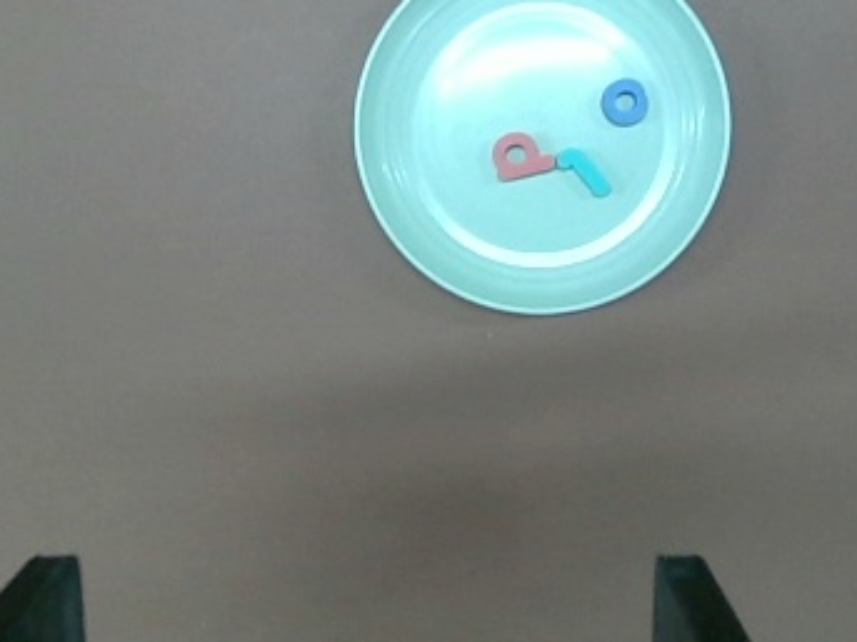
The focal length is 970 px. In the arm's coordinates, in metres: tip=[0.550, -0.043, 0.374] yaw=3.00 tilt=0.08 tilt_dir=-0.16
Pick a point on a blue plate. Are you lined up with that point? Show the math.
Blue plate: at (543, 98)
Going straight down, the gripper lands at: (465, 267)
Offset right in the image ≈ 0.043 m
Offset up in the image ≈ 0.090 m
Image right, in the arm's axes = (cos(yaw), sin(yaw)) = (cos(3.00), sin(3.00)) = (-0.990, 0.141)
Image up, in the arm's axes = (-sin(yaw), cos(yaw)) = (-0.141, -0.990)
Move = offset right * image right + offset up * image up = 0.043 * (-0.990, 0.141) + 0.090 * (-0.141, -0.990) = (-0.055, -0.083) m
Target = tip + move = (0.550, -0.043) + (-0.055, -0.083) = (0.495, -0.126) m
Distance to move = sqrt((-0.055)^2 + (-0.083)^2) = 0.100 m
Lined up (within 0.02 m)? 0.100 >= 0.02, so no
